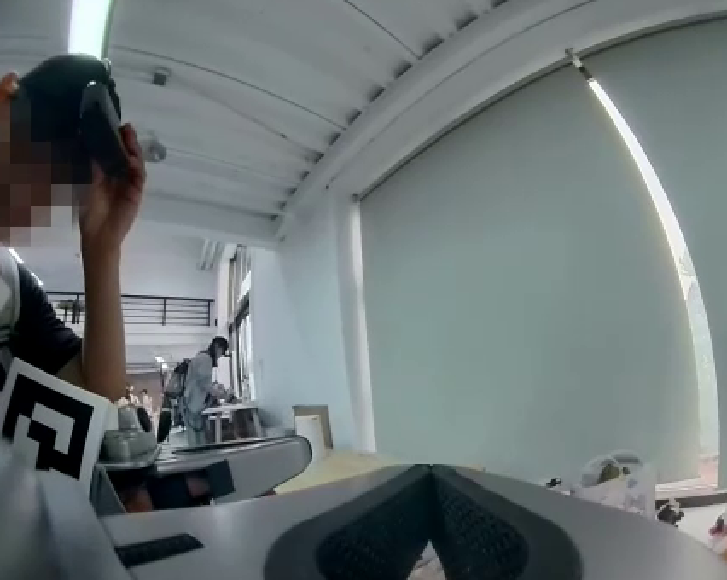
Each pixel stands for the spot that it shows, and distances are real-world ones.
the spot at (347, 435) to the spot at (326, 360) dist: 0.54 m
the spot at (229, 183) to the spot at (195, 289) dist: 4.46 m
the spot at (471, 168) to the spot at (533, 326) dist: 0.92 m
